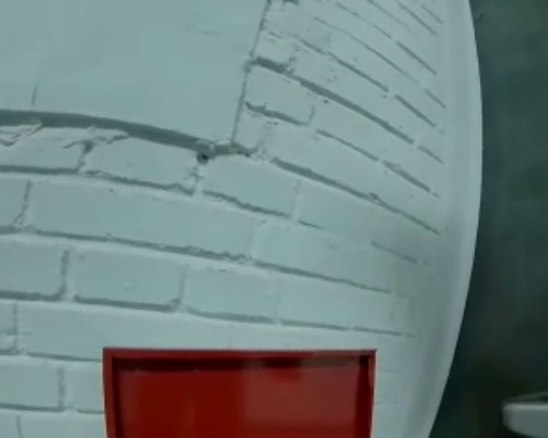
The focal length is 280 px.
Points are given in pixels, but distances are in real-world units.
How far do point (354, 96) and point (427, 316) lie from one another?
370 mm

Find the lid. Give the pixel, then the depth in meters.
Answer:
(239, 420), 0.264 meters

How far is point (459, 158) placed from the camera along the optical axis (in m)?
0.492

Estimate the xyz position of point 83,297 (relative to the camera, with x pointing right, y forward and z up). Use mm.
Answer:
(-193, 238, -67)

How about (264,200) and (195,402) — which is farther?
(264,200)

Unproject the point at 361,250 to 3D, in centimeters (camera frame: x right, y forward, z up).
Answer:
(12.3, 38.4, -3.9)

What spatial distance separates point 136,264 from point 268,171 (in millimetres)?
181

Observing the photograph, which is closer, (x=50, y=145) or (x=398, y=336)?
(x=50, y=145)

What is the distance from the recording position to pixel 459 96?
1.716 feet

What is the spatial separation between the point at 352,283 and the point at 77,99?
393mm

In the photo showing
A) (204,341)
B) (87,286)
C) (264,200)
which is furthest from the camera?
(264,200)

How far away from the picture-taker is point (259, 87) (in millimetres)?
350

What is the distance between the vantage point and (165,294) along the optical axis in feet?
0.891

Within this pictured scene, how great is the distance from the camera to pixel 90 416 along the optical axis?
212 mm

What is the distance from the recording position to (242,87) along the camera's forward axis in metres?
0.339

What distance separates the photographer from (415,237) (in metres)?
0.434

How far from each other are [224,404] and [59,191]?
0.293m

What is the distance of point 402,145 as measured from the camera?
442 millimetres
